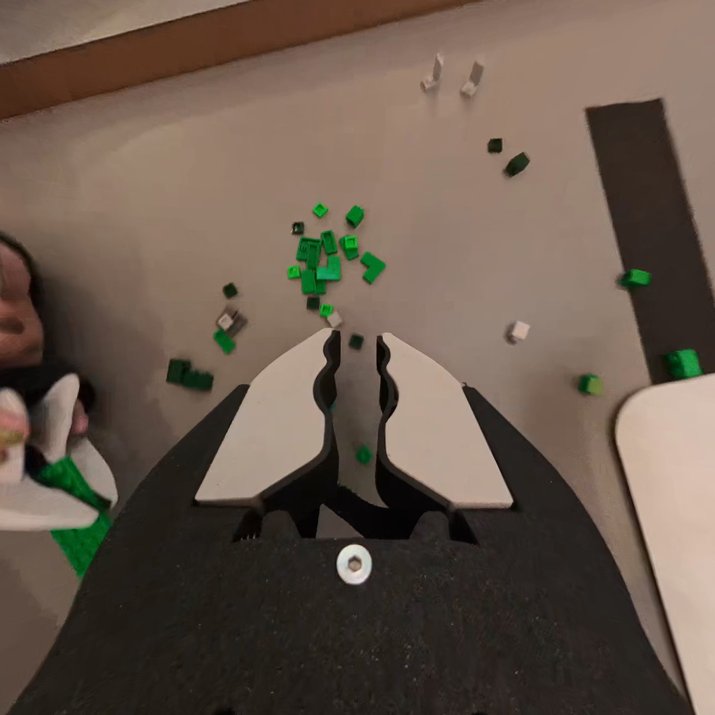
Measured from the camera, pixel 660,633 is 6.9 in away.
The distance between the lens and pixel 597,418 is 7.4 in.
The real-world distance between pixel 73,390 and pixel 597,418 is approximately 12.1 in.
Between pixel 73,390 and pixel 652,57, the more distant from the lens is pixel 652,57.
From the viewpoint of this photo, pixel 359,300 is 8.1 in away.
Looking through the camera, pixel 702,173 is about 7.6 in away.
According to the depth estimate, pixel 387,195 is 8.2 in from the camera.
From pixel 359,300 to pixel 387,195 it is 3.0 in.
